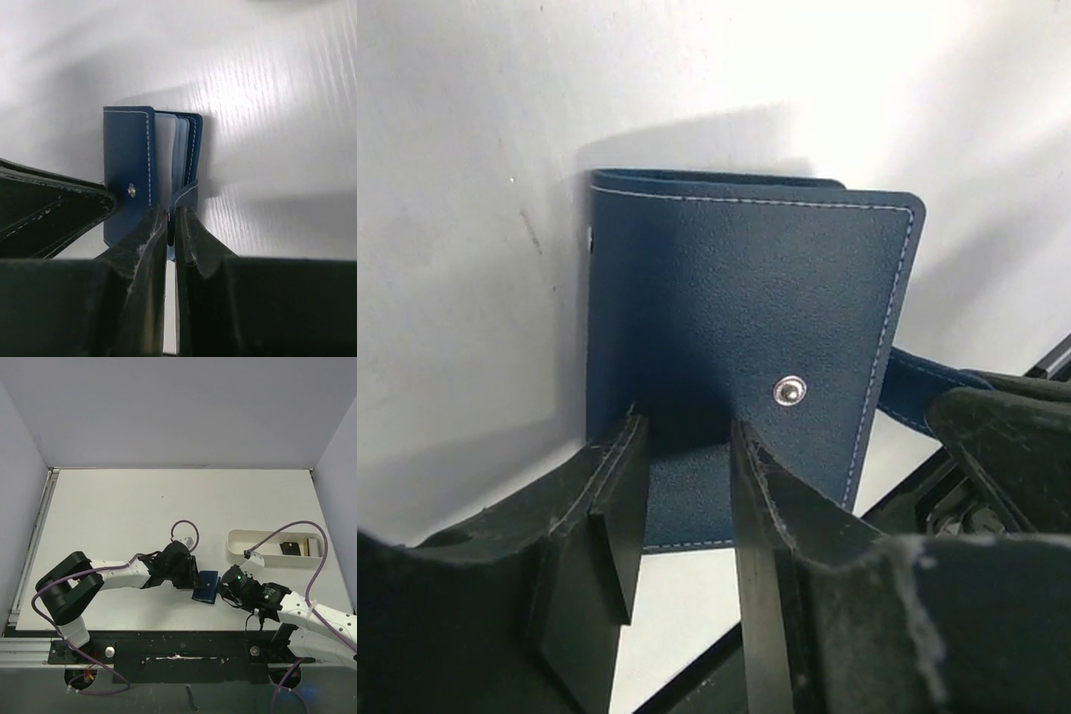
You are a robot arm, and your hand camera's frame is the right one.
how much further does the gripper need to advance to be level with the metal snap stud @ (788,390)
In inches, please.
0.3
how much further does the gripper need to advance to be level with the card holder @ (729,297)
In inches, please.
0.7
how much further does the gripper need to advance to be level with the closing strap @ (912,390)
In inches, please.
0.8
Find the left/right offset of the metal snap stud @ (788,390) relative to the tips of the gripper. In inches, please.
1.1 to the right
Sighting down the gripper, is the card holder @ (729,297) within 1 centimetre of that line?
No.
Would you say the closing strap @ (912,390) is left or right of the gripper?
right
